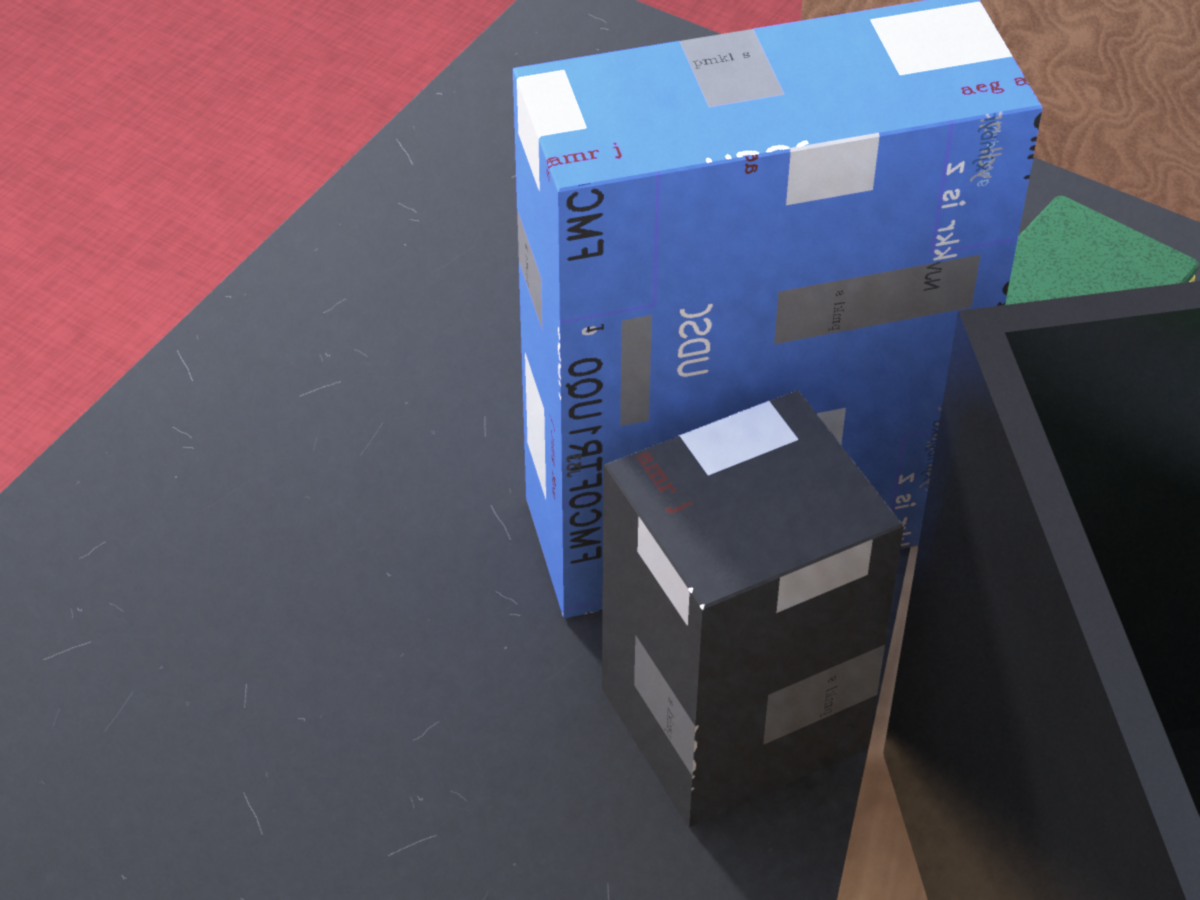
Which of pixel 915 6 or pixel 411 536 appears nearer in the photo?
pixel 915 6

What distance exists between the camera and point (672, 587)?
0.721 m

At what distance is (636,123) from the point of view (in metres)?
0.713

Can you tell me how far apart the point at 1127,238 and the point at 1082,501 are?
10.68 inches

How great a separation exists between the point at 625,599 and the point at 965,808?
0.133 metres

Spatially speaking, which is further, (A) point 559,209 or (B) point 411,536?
(B) point 411,536

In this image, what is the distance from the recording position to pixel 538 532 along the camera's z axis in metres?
0.874

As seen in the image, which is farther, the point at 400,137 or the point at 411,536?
the point at 400,137

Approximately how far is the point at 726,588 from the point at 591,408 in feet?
0.307

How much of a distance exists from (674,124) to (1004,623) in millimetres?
186

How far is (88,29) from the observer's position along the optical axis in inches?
81.37

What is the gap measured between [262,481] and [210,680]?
0.309 ft

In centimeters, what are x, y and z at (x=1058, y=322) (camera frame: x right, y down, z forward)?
(12.7, -3.5, 64.6)

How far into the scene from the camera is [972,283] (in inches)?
30.40

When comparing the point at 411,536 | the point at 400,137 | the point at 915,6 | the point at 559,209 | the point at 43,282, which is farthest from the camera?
the point at 43,282

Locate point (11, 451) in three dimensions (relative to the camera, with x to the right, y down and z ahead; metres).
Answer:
(-0.439, 0.001, 1.739)

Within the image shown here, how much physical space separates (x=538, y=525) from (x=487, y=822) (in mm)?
125

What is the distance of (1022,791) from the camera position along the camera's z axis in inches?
25.47

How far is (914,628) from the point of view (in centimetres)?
74.6

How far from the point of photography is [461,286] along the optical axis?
0.967 meters

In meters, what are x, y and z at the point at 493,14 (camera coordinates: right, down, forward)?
(-0.095, -0.389, 2.083)

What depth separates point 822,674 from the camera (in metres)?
0.765

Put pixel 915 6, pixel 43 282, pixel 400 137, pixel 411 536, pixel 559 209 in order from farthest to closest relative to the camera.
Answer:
pixel 43 282
pixel 400 137
pixel 411 536
pixel 915 6
pixel 559 209
